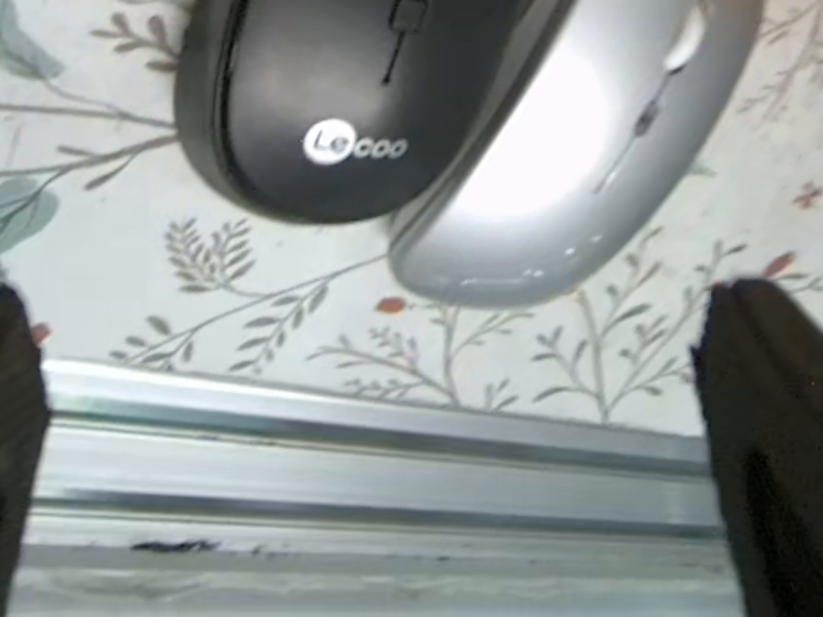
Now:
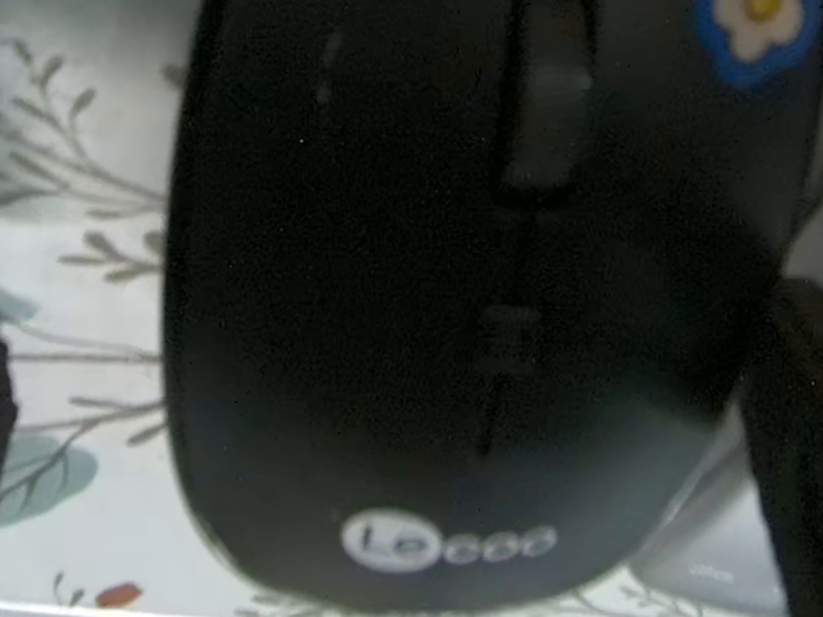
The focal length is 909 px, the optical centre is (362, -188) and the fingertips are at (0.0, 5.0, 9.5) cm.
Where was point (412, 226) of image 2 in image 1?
out of view
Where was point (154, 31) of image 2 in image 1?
out of view
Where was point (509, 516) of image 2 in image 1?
[389, 128]
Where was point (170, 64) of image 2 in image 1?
out of view
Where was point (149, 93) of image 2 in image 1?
out of view
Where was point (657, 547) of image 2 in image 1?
[410, 239]
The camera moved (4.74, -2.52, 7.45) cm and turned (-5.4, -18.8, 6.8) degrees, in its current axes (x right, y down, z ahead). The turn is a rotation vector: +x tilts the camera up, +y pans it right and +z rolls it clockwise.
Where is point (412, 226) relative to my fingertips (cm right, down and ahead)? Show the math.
In image 1: out of view, so can't triangulate
Depth ≈ 7.1 cm
Right of the camera ≈ 0.4 cm
Down from the camera ≈ 3.0 cm
Offset = (right, down, depth) - fingertips = (0.4, 3.0, 7.1) - (0.0, 5.0, 9.5) = (0.4, -2.0, -2.4) cm
Between the fingers? no
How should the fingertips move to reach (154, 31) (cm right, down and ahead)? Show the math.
In image 1: out of view, so can't triangulate
Depth ≈ 9.4 cm
Right of the camera ≈ -2.2 cm
Down from the camera ≈ 2.1 cm
Offset = (right, down, depth) - fingertips = (-2.2, 2.1, 9.4) - (0.0, 5.0, 9.5) = (-2.2, -2.9, -0.1) cm
Between the fingers? no
